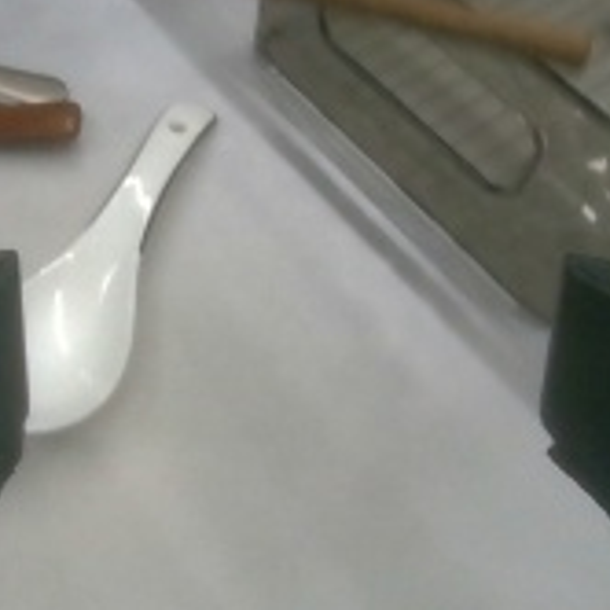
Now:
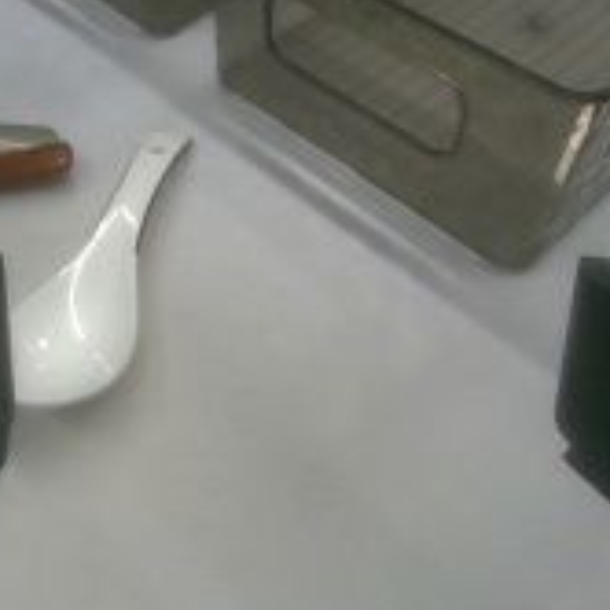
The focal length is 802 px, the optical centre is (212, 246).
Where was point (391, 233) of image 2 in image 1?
[423, 260]
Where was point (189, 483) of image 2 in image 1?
[167, 528]
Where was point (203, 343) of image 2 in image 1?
[201, 364]
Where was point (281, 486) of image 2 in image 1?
[266, 546]
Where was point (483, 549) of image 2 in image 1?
out of view
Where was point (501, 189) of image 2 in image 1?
[560, 243]
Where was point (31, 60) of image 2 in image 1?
out of view
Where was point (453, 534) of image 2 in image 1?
out of view
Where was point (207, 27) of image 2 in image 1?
out of view
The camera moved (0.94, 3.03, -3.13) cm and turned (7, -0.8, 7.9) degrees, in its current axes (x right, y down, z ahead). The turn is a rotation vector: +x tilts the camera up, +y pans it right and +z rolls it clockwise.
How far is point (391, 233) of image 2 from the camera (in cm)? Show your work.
Match in image 1: (423, 260)
Lens distortion: small
Without the rotation = (423, 260) rotated by (-7, 0.8, -7.9) degrees = (443, 328)
Shift in y = 328 − 233 = 95 px
Pixels from centre = 328 − 246 = 82 px
Depth = (focal length × move down − pixels from centre × move ahead) / shift = (802 × 3.03 − 82 × (-3.13)) / 95 = (2430.06 − (-256.66)) / 95 = 2686.72 / 95 = 28.3 cm
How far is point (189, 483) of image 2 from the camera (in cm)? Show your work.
Match in image 1: (167, 528)
Lens distortion: small
Without the rotation = (167, 528) rotated by (-7, 0.8, -7.9) degrees = (224, 646)
Shift in y = 646 − 483 = 163 px
Pixels from centre = 646 − 246 = 400 px
Depth = (focal length × move down − pixels from centre × move ahead) / shift = (802 × 3.03 − 400 × (-3.13)) / 163 = (2430.06 − (-1252)) / 163 = 3682.06 / 163 = 22.6 cm
